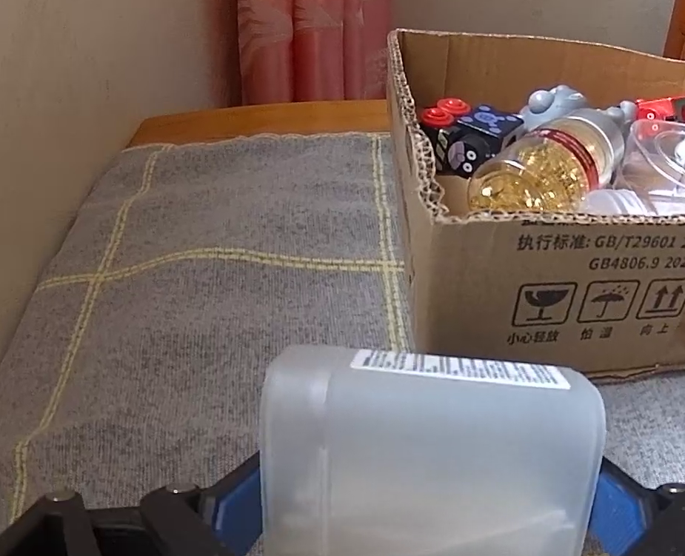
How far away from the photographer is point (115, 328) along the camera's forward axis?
9.24 inches

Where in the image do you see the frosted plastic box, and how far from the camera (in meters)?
(429, 467), 0.112 meters

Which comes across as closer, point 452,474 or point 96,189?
point 452,474

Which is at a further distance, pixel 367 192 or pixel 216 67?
pixel 216 67

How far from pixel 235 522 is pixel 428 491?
1.68 inches

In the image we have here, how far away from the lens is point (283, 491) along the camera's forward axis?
0.116m

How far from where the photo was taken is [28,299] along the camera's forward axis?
10.35 inches

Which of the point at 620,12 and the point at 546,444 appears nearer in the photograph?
the point at 546,444

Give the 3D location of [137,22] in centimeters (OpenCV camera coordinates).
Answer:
(-17.1, -20.6, 39.1)

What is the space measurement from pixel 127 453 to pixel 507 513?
0.455ft

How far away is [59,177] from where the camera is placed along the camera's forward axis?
11.72 inches

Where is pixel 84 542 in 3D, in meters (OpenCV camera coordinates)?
(-0.045, 0.042, 0.077)

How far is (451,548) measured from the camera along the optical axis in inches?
4.39

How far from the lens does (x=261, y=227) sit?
0.935 ft

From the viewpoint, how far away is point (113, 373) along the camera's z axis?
0.214 meters

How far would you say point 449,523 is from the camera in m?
0.112

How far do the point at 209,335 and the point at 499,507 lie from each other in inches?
5.95

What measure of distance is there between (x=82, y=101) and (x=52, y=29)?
0.194 ft
